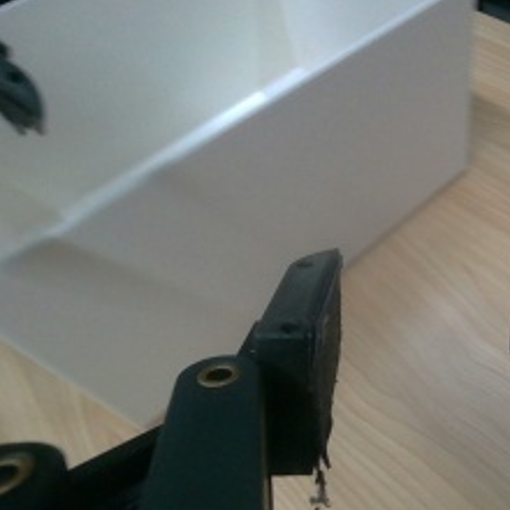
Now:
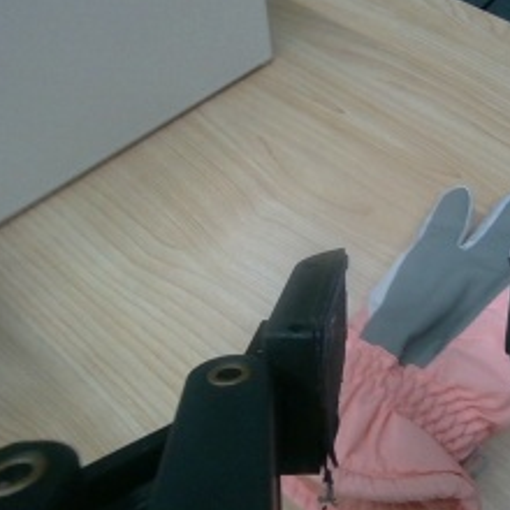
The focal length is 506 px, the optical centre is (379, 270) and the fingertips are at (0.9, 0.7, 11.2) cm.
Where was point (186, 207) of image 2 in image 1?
[397, 348]
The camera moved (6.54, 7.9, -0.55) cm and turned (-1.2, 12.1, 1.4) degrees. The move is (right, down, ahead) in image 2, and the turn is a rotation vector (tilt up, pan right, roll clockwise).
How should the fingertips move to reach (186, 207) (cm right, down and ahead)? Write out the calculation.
Same point in image 1: (397, 348)
Lens distortion: small
Corrected for the turn = (397, 348) rotated by (1.2, -12.1, -1.4) degrees = (291, 339)
Parallax in y = 339 - 207 = 132 px
Pixels from centre = 339 - 270 = 69 px
Depth = (focal length * move down - pixels from centre * move ahead) / parallax = (506 * 7.9 - 69 * (-0.55)) / 132 = (3997.4 - (-37.95)) / 132 = 4035.35 / 132 = 30.6 cm
Right of the camera = (x - centre x) * depth / focal length = (186 - 379) * 30.6 / 506 = -11.7 cm
Down from the camera = (y - centre y) * depth / focal length = (207 - 270) * 30.6 / 506 = -3.8 cm
From the fingertips = (right, down, depth) - fingertips = (-11.7, -3.8, 30.6) - (0.9, 0.7, 11.2) = (-12.6, -4.5, 19.4) cm
Between the fingers? no
